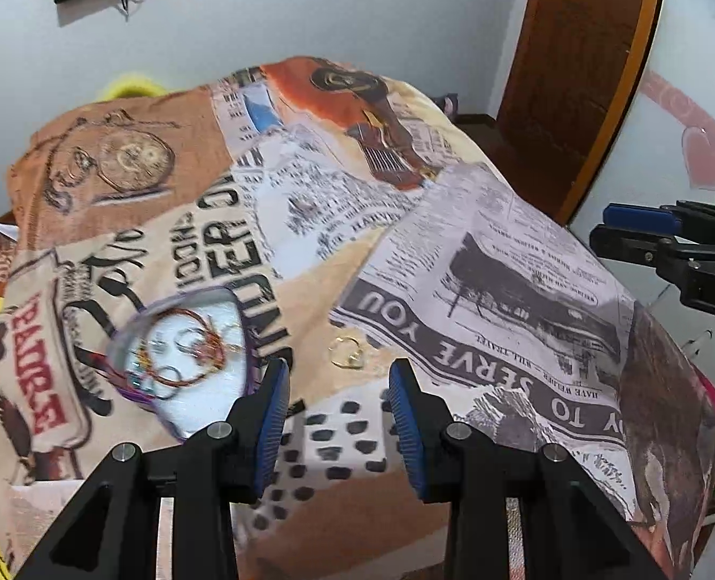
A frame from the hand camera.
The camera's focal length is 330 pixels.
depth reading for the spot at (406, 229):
0.26 meters
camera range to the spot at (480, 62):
1.54 meters
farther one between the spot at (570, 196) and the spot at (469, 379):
The spot at (570, 196)
